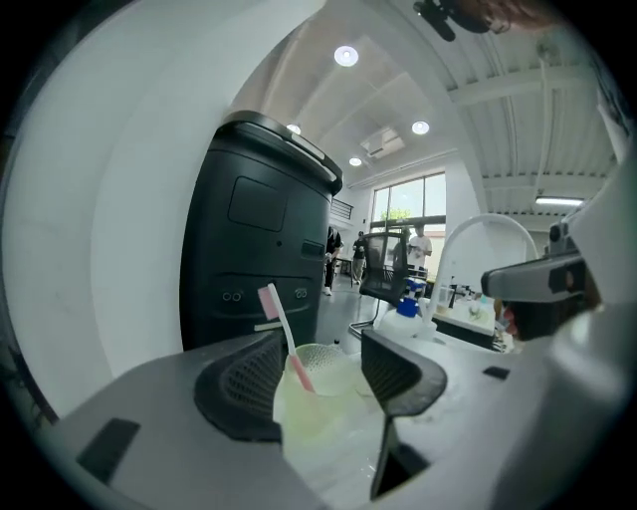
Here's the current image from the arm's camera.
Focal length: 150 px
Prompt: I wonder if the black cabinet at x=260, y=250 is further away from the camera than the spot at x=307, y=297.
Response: No.

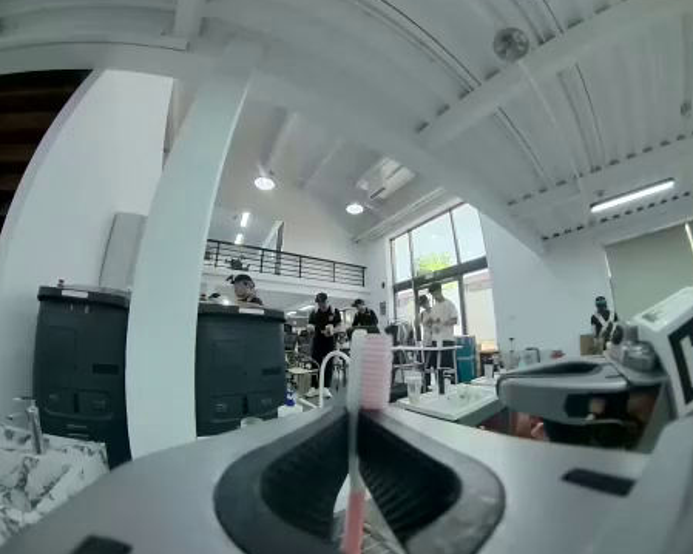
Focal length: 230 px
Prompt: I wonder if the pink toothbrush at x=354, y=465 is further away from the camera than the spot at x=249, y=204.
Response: No.

